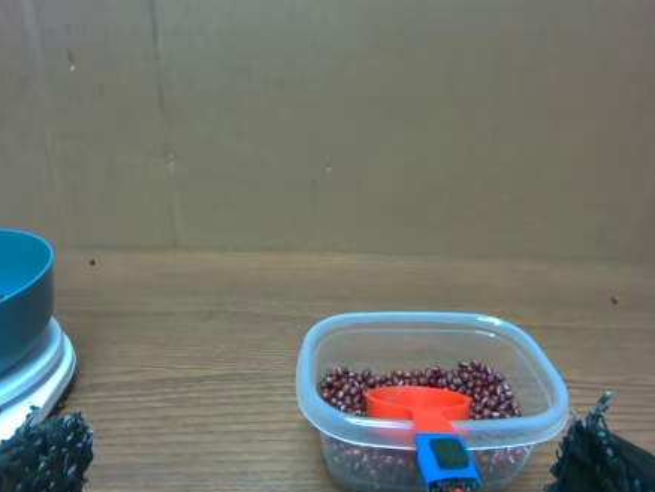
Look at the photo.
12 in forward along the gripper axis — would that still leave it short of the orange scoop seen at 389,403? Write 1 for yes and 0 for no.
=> 0
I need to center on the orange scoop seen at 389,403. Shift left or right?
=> Right.
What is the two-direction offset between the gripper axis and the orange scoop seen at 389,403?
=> Right: 1.4 in, down: 4.8 in.
